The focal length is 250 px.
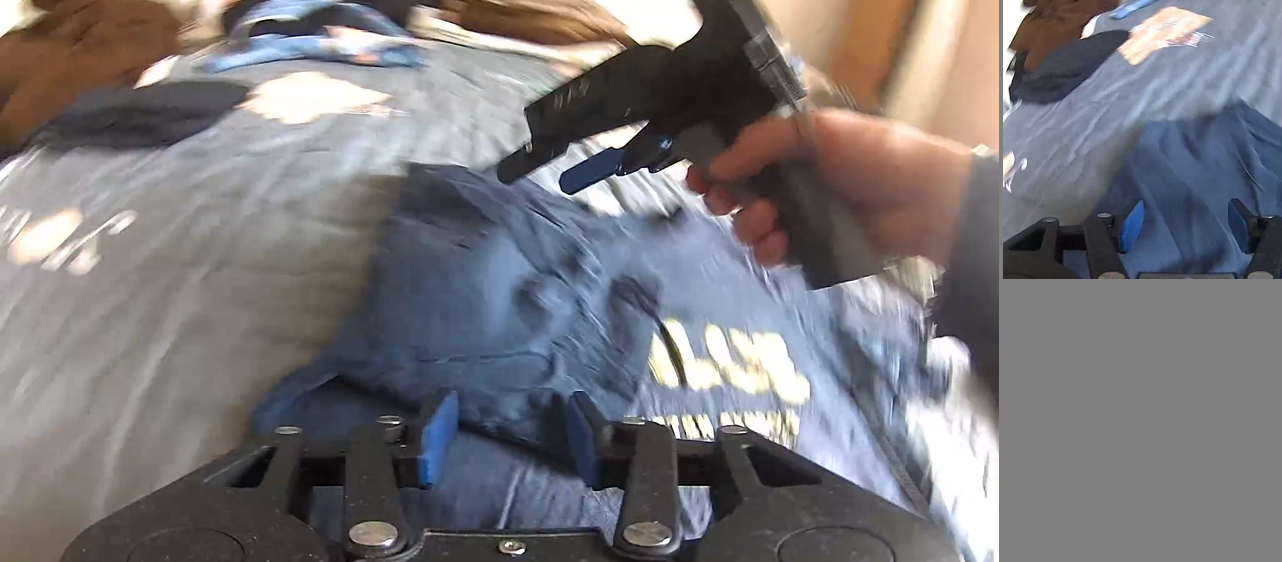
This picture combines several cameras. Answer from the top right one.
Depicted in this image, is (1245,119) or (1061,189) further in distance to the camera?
(1061,189)

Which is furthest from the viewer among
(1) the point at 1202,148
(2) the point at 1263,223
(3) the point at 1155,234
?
(1) the point at 1202,148

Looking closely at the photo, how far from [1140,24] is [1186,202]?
0.49m

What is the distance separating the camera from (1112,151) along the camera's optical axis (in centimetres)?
31.9

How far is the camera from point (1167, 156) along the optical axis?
0.25 meters

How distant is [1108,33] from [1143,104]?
12.68 inches

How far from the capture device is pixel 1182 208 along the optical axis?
213mm

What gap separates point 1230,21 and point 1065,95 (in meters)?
0.34

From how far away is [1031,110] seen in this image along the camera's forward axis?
1.720ft

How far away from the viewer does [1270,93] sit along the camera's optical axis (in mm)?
266

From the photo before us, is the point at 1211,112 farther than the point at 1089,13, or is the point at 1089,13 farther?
the point at 1089,13

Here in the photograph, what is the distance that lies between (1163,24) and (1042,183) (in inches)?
15.99

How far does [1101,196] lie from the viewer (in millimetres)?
280

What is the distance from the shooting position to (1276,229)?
0.250 feet

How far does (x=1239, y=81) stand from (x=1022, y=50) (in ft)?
3.33

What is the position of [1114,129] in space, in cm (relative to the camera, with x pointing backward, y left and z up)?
(-34.4, 3.8, 1.3)

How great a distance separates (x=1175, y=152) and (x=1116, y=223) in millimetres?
159

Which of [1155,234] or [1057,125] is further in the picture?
[1057,125]

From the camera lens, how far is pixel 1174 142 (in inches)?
10.33

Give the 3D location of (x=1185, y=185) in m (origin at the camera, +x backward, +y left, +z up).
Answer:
(-0.223, -0.038, -0.041)

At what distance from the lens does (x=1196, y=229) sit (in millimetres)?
198

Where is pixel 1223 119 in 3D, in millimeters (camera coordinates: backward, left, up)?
(-239, -79, 20)

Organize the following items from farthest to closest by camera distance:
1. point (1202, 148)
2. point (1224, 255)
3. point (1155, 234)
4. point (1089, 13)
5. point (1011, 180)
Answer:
point (1089, 13) > point (1011, 180) > point (1202, 148) > point (1155, 234) > point (1224, 255)
